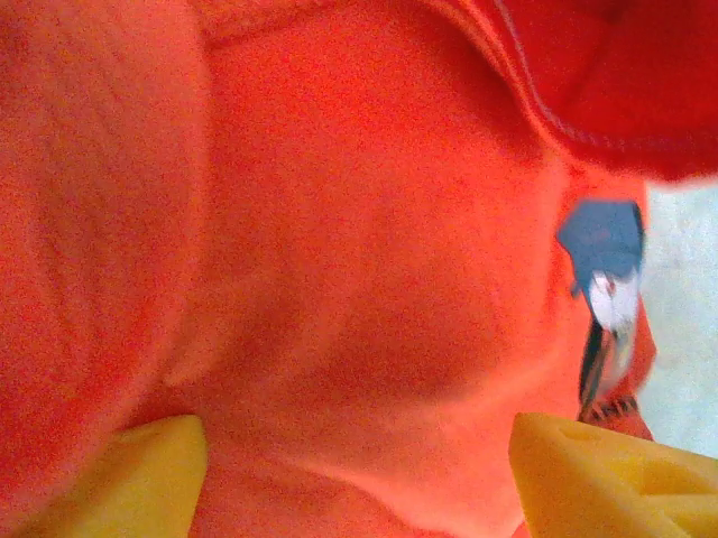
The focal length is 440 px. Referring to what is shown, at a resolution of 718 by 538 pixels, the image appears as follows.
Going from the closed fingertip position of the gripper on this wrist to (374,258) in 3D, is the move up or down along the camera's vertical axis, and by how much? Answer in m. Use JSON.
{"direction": "up", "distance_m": 0.038}

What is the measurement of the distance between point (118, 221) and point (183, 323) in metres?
0.023

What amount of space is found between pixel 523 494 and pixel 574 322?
0.059 m

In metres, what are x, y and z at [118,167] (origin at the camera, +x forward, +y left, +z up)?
(0.076, 0.041, 0.018)

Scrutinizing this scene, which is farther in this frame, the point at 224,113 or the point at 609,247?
the point at 609,247

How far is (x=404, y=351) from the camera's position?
106mm

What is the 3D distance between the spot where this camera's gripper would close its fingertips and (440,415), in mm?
31

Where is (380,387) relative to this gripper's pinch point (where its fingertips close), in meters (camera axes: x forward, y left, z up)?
(0.013, -0.006, 0.007)

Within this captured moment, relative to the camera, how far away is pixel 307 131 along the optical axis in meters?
0.090

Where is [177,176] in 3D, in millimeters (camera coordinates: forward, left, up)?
(80, 32, 17)

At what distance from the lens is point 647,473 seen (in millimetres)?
71

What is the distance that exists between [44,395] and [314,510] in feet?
0.224

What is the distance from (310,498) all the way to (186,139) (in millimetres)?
88

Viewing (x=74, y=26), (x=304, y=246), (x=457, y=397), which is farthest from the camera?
(x=457, y=397)

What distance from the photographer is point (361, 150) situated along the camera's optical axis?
0.095m

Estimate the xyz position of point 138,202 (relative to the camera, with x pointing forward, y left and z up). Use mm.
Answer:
(78, 38, 12)

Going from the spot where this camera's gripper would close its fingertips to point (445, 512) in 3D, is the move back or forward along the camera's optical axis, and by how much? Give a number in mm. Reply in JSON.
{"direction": "forward", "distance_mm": 37}

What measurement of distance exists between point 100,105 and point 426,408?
96 millimetres

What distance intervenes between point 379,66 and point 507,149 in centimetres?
4.0

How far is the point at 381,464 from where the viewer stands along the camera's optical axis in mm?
112

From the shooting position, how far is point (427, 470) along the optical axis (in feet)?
0.391

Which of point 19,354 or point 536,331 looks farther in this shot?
point 536,331

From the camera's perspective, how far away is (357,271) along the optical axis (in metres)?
0.098

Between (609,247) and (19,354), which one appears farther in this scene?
(609,247)

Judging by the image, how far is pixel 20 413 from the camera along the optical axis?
0.241 feet

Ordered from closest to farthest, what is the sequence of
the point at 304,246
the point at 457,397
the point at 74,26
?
the point at 74,26
the point at 304,246
the point at 457,397

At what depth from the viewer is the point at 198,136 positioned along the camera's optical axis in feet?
0.267
